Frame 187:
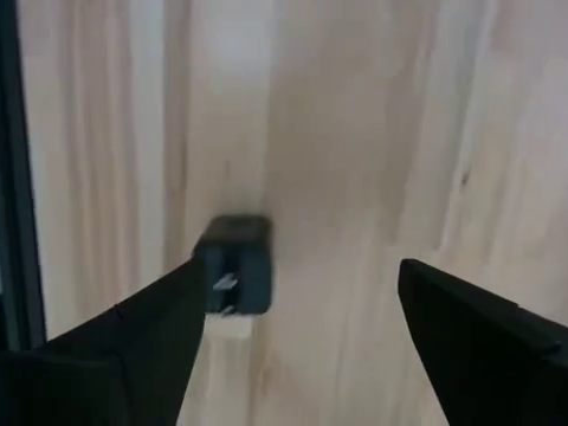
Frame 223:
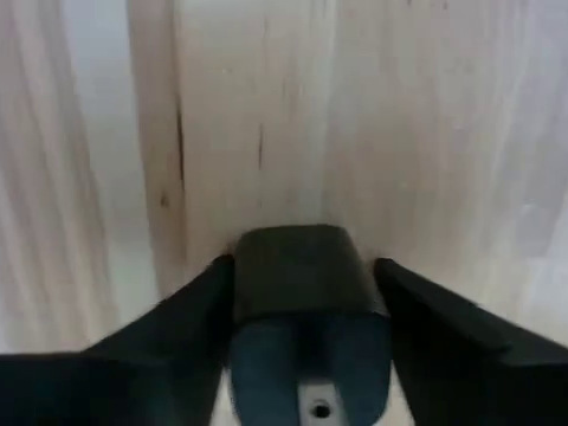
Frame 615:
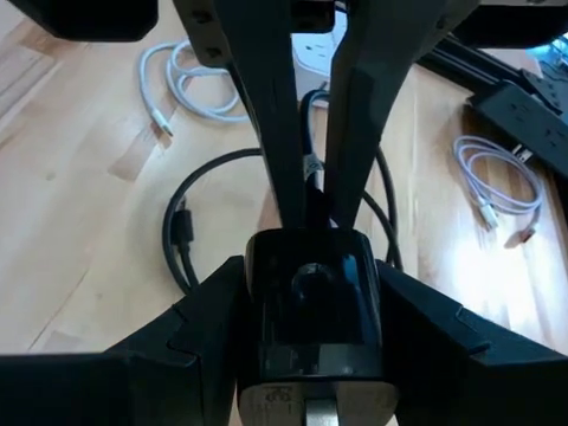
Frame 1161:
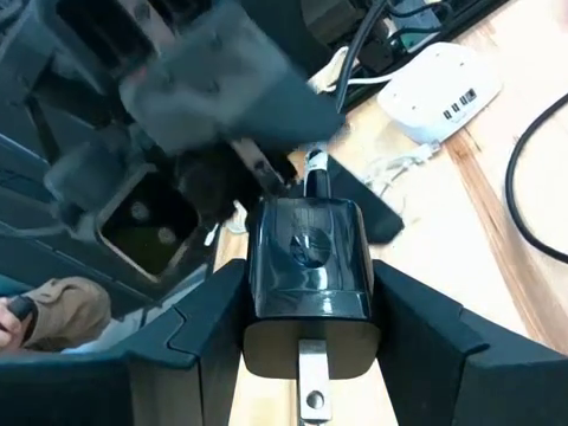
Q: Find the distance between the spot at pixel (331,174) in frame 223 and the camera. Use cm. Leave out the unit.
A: 9.3
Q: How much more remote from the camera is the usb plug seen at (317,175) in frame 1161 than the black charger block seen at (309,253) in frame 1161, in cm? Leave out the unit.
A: 2.8
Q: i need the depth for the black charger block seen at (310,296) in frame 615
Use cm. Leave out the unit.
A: 7.6
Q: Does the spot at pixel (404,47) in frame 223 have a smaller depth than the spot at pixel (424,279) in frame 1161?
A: Yes.
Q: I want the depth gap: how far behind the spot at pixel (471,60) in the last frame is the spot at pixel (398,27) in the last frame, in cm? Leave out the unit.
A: 12.6
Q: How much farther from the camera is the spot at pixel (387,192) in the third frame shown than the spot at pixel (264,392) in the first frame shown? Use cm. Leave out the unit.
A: 14.1
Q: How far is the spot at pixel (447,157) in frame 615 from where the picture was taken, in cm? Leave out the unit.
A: 41.6
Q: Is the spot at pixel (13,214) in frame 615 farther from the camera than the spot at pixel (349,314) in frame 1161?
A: Yes.
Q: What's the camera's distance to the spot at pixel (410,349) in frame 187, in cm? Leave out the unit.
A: 20.4
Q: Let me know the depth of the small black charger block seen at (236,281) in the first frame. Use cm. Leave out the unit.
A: 15.2
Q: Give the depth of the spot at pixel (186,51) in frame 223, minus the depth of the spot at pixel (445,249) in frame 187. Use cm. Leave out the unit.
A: -10.8
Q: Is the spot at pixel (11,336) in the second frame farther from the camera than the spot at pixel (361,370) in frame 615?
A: Yes.
